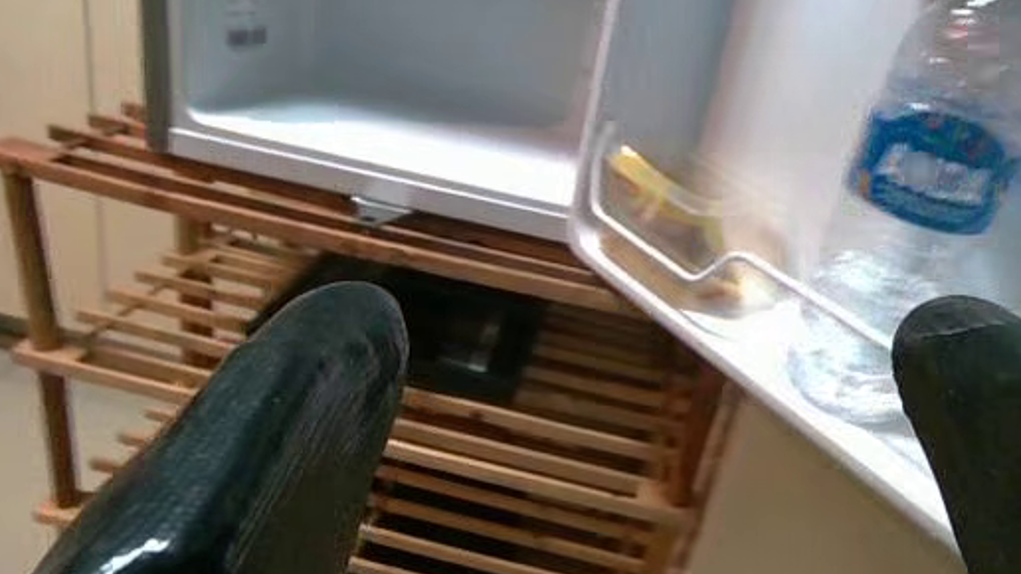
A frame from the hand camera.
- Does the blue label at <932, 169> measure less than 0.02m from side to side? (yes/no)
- no
